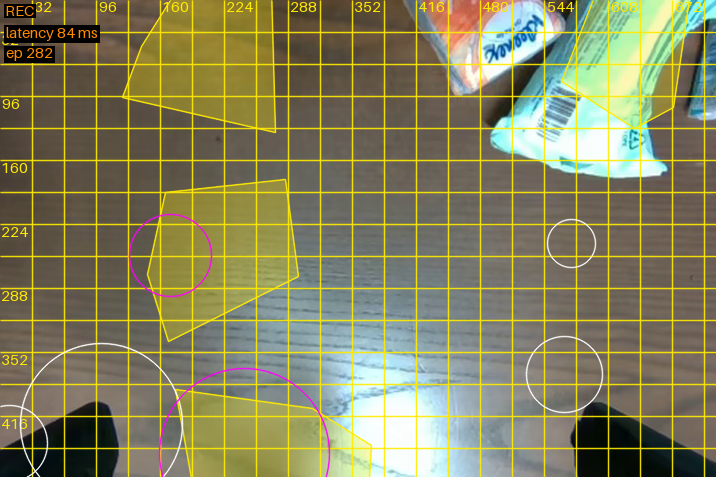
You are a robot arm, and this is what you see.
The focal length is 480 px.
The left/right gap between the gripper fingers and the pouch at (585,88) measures 0.110 m to the right.
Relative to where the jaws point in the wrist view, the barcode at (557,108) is 0.041 m up.
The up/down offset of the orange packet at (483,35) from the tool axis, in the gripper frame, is 0.071 m up.
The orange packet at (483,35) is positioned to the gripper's right.
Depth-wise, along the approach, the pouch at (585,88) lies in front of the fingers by 0.154 m.
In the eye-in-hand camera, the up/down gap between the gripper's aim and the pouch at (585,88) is 0.050 m up.
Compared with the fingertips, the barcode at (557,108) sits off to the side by 0.100 m to the right.
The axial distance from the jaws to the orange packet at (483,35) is 0.161 m.
